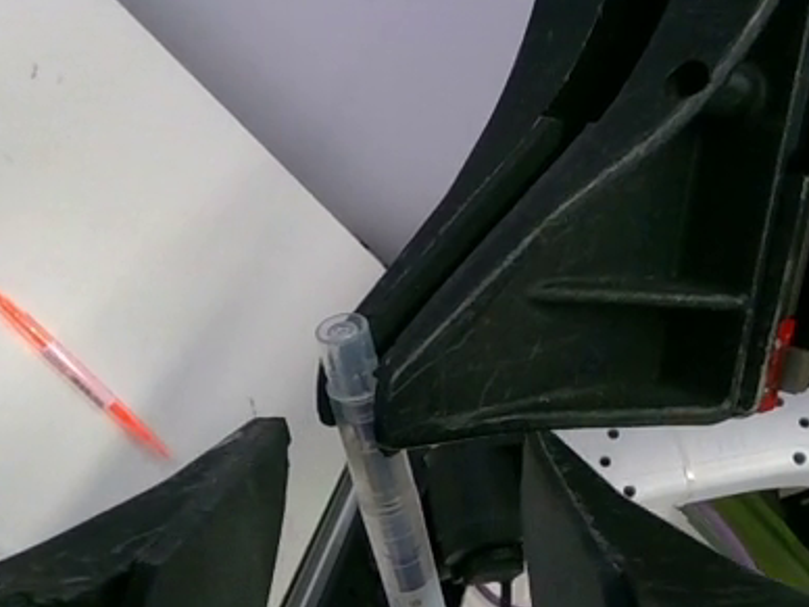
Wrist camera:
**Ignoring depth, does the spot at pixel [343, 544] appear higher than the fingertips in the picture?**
No.

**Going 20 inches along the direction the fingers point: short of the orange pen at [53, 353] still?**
No.

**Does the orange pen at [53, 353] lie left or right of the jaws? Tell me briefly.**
From what I can see, left.

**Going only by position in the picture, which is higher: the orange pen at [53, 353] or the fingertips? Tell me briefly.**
The orange pen at [53, 353] is higher in the picture.

